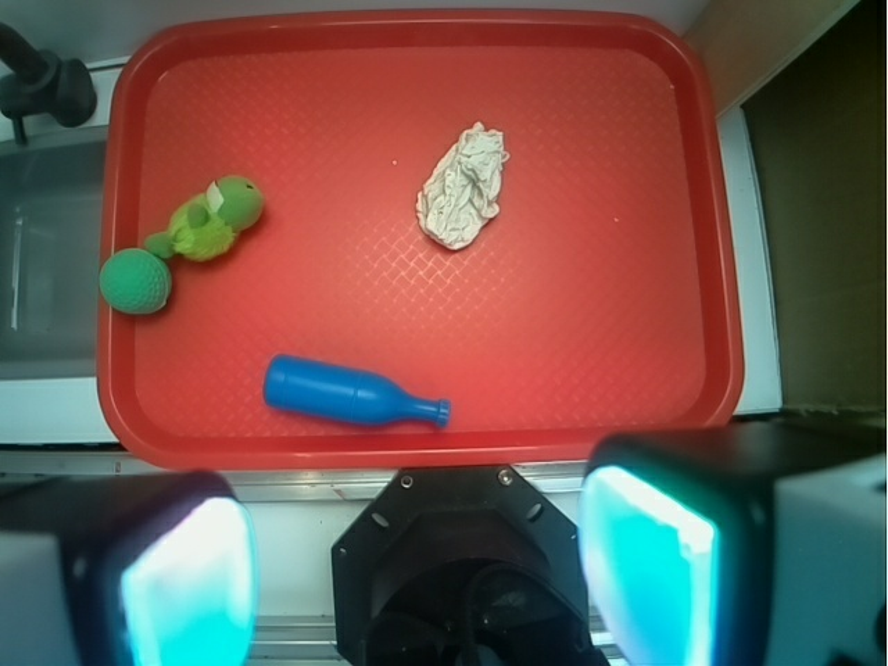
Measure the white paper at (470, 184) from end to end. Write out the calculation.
True size ≈ 8.2 cm
Endpoints: (429, 235), (504, 143)
Apparent size = sqrt((504 - 429)^2 + (235 - 143)^2) = 119 px
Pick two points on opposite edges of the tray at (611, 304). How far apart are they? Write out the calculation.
True size ≈ 41.9 cm
Endpoints: (101, 247), (729, 231)
Apparent size = sqrt((729 - 101)^2 + (247 - 231)^2) = 628 px
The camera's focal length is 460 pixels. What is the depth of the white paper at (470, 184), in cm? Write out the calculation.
Distance = focal length * true size / apparent size = 460 * 8.2 / 119 = 31.7 cm
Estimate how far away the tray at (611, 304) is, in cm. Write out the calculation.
Distance = focal length * true size / apparent size = 460 * 41.9 / 628 = 30.7 cm
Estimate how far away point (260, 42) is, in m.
0.308
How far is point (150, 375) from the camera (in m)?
0.296
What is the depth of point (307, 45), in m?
0.311
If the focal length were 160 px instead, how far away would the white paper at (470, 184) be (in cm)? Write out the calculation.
Distance = focal length * true size / apparent size = 160 * 8.2 / 119 = 11.0 cm
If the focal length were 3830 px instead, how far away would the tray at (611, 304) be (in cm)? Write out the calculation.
Distance = focal length * true size / apparent size = 3830 * 41.9 / 628 = 255.5 cm
